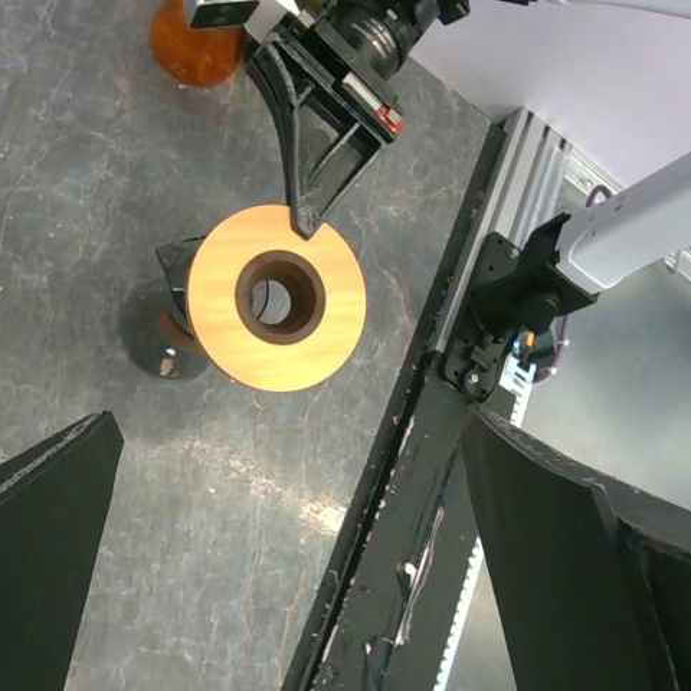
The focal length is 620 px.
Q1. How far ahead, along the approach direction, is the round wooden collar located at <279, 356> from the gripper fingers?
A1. 16.5 centimetres.

